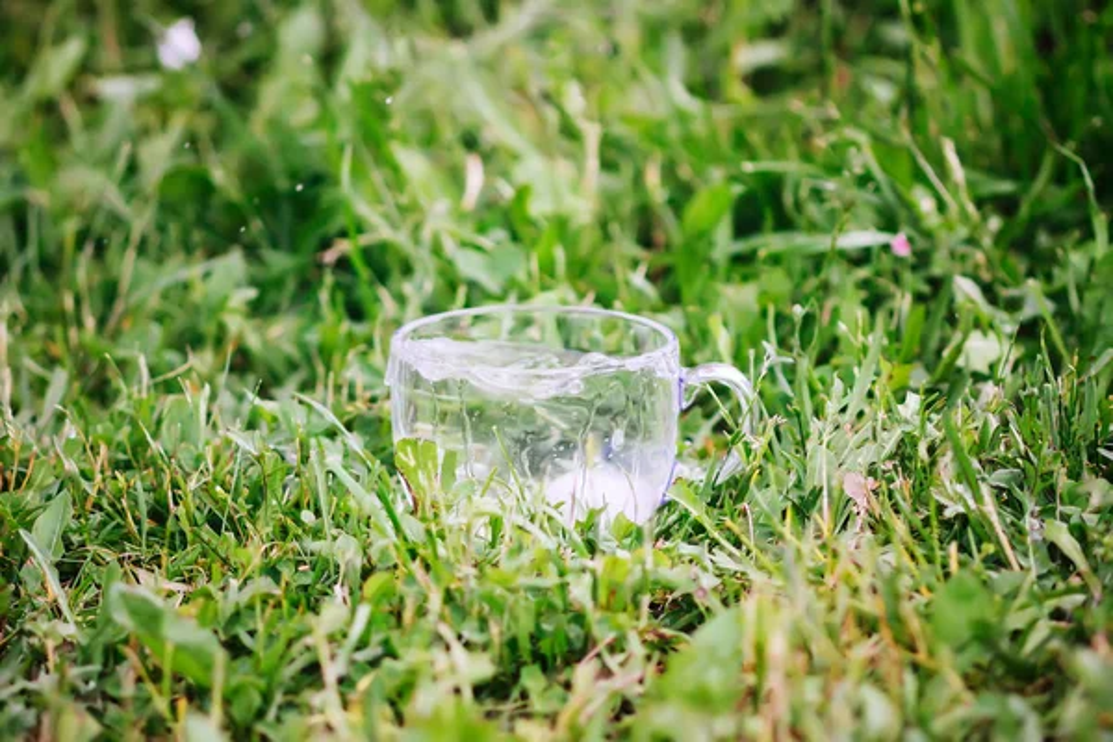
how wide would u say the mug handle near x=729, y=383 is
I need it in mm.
About 22 mm.
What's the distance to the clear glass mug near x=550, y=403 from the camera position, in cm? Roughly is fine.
52 cm from the camera.
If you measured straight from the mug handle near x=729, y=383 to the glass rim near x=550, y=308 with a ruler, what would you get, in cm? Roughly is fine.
About 8 cm apart.
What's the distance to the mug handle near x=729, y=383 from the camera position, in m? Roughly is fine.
It's roughly 0.53 m from the lens.
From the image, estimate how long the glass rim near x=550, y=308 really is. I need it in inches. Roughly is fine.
around 3 in
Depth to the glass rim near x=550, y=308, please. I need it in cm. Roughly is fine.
It's 57 cm away.
